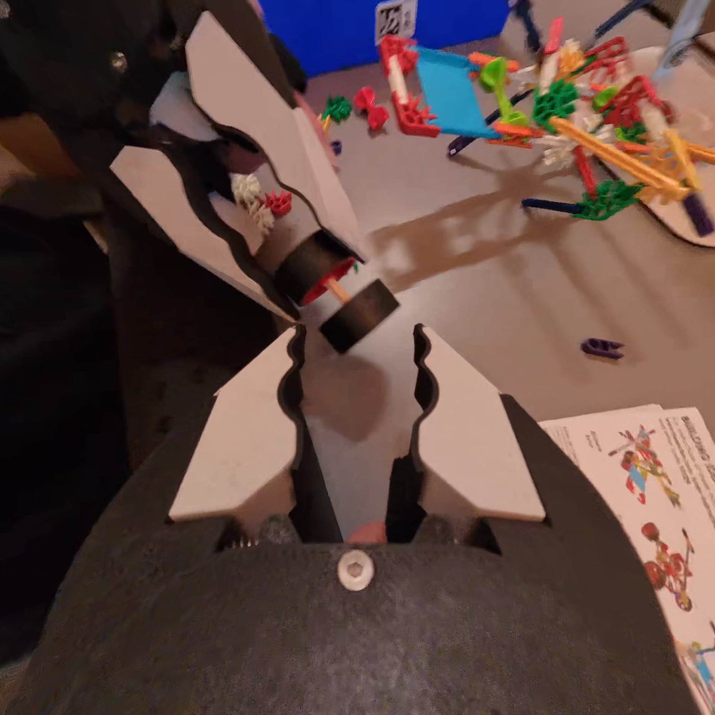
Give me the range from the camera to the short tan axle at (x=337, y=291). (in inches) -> 6.1 inches.
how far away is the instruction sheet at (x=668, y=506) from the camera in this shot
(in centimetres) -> 15.5 centimetres.
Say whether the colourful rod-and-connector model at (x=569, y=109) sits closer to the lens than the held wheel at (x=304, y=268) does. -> No.
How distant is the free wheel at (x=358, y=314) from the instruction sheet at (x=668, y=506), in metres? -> 0.185 metres.
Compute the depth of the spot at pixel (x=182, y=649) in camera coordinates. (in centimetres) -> 4.1 centimetres.
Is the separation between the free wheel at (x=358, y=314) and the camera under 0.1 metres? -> No.
